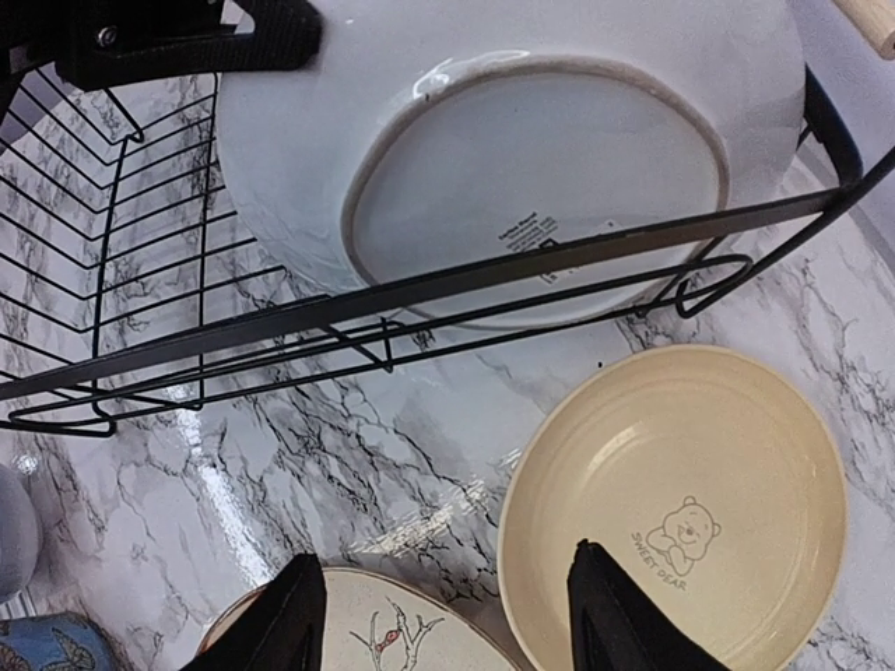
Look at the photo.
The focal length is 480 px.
What lateral offset separates the pale yellow plate at (685,460) from the gripper's fingertips?
Answer:
Right: 13.2 cm
How much more forward travel do the fingers need to be level with the pale yellow plate at (685,460)?
Answer:
11.4 cm
What's the spacing between the jaw tips and the rack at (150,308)?
Answer:
31.0 cm
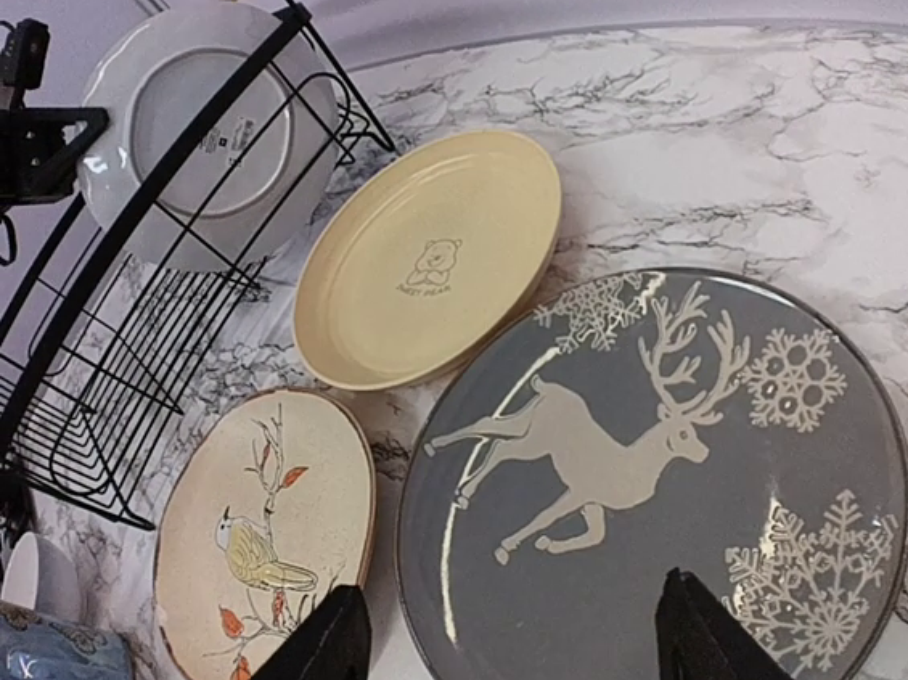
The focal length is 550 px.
What lateral offset separates the grey reindeer plate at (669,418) from the gripper's fingertips?
Answer:
Right: 6.8 cm
How much more forward travel do the fingers need to be level with the grey reindeer plate?
Answer:
12.1 cm
